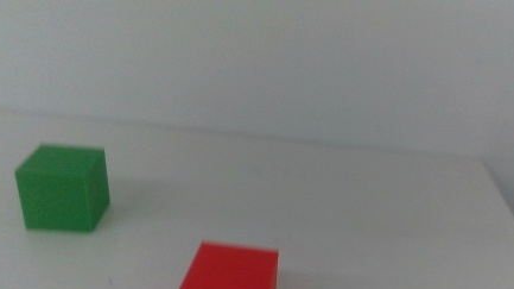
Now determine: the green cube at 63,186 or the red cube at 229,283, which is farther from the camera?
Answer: green cube
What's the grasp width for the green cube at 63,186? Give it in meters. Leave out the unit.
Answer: 0.071
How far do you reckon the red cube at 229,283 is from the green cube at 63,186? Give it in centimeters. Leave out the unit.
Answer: 18.6
